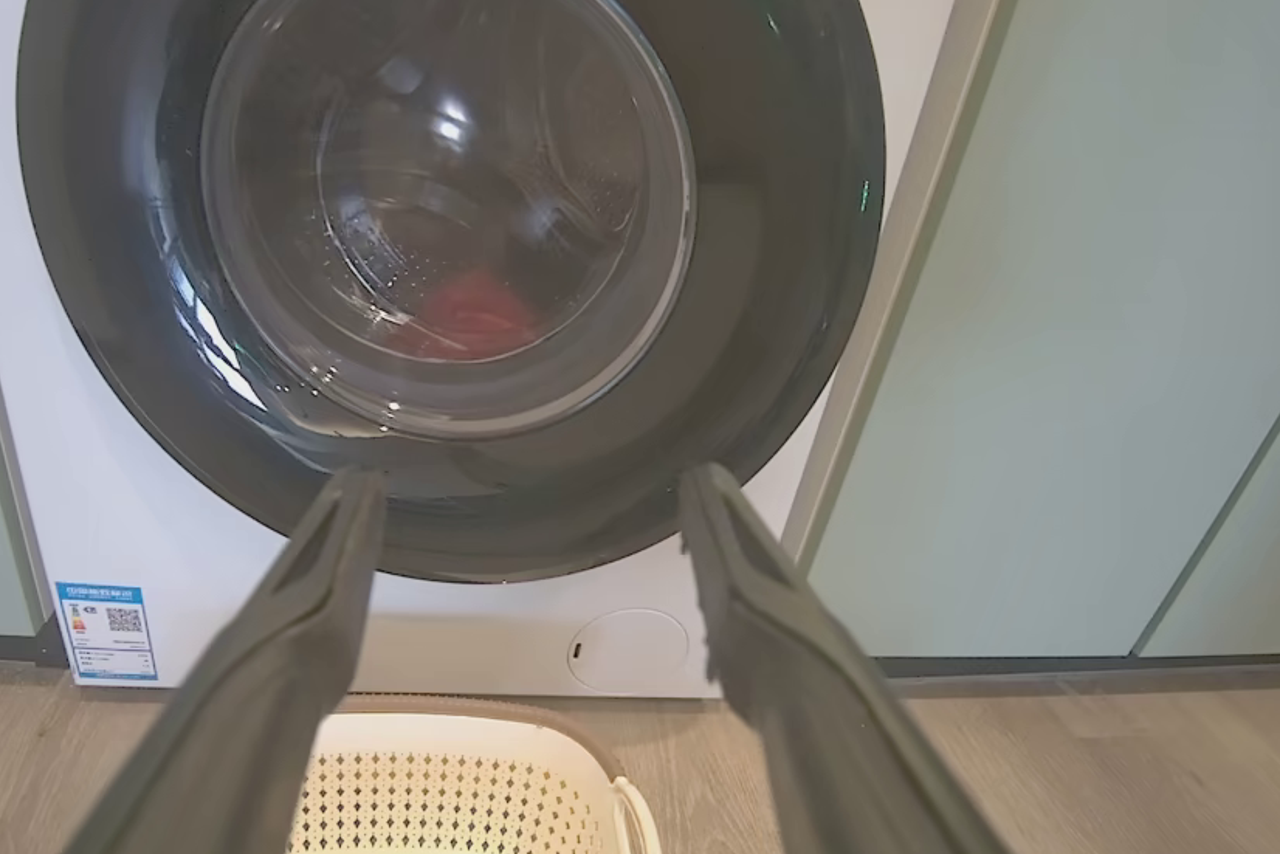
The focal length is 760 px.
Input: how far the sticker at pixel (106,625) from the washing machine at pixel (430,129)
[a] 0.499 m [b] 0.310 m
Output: [a] 0.499 m
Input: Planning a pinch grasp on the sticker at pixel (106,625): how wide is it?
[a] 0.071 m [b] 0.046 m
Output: [a] 0.071 m
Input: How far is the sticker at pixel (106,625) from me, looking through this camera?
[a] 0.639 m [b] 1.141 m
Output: [a] 0.639 m
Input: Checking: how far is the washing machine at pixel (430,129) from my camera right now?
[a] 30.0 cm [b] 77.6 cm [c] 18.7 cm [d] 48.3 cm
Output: [d] 48.3 cm
